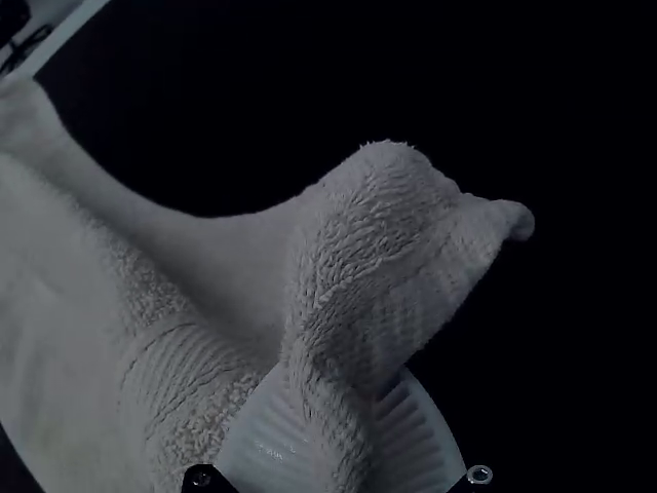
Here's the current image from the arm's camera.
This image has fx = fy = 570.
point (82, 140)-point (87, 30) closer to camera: Point (82, 140).
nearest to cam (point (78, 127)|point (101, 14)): Point (78, 127).
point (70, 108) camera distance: 46 cm.
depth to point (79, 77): 50 cm.
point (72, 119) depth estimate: 44 cm.
